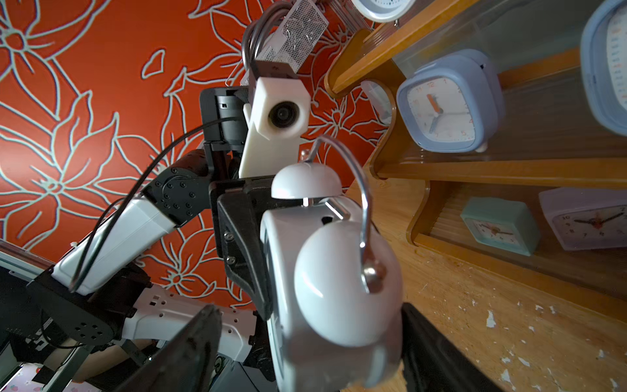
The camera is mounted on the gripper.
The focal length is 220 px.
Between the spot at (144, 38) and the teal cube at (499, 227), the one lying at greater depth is the spot at (144, 38).
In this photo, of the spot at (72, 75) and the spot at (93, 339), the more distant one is the spot at (72, 75).
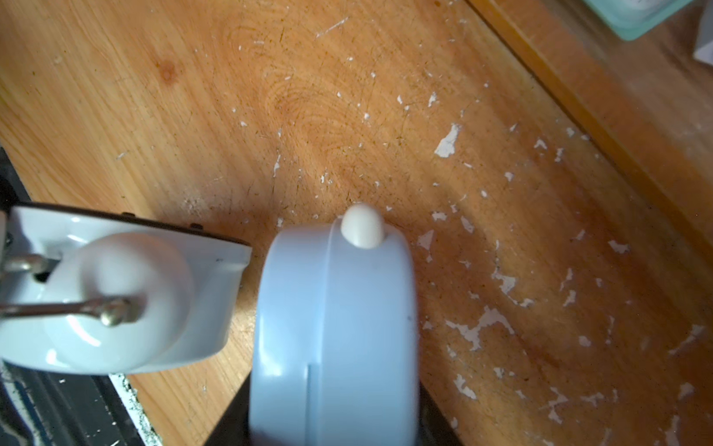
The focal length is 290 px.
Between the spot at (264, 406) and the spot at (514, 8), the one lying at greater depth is the spot at (514, 8).
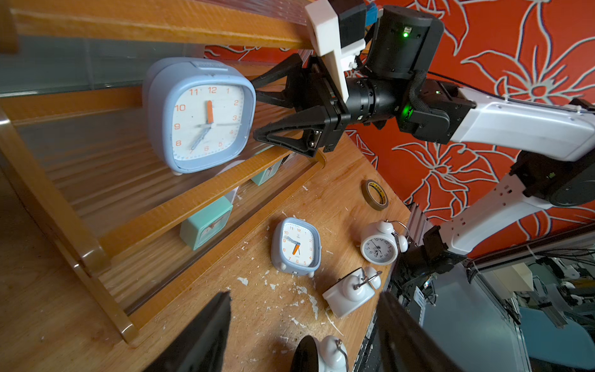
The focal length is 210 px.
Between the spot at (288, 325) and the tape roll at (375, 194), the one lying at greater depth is the tape roll at (375, 194).
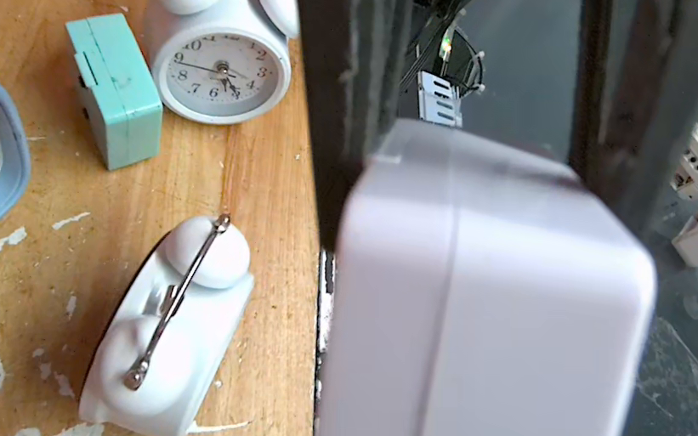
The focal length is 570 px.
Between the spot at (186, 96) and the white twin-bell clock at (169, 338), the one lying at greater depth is the spot at (186, 96).
